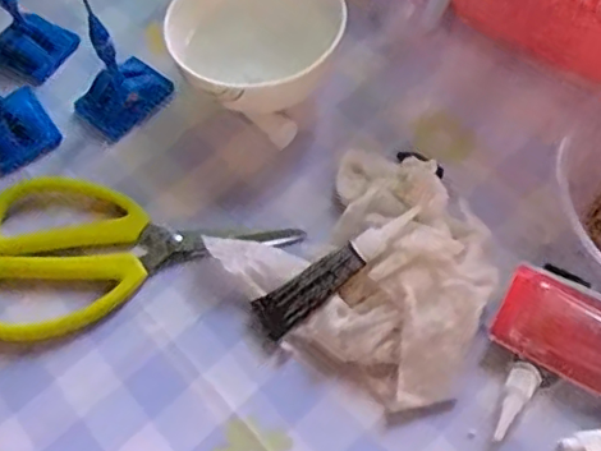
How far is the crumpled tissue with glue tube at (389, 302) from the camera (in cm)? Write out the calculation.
Edges: (206, 240), (498, 281)
Actual span ≈ 12.9 cm
Span in the image = √((498 - 206)² + (281 - 240)²) = 295 px
Focal length ≈ 710 px
Distance from the camera = focal length × actual span / span in the image = 710 × 12.9 / 295 = 31.0 cm
